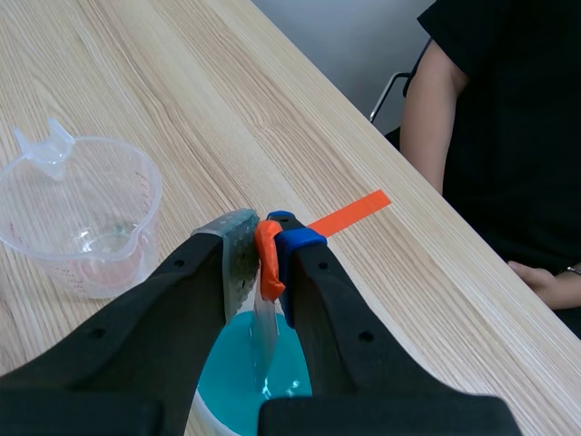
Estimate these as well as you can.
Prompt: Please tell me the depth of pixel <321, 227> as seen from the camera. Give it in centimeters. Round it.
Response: 34

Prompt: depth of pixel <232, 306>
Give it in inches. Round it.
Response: 5

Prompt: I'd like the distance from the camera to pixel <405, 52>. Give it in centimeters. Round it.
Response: 77

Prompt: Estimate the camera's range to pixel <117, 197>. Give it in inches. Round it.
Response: 11

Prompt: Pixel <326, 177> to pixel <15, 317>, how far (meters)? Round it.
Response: 0.29

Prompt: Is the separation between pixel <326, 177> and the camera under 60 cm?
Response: Yes.

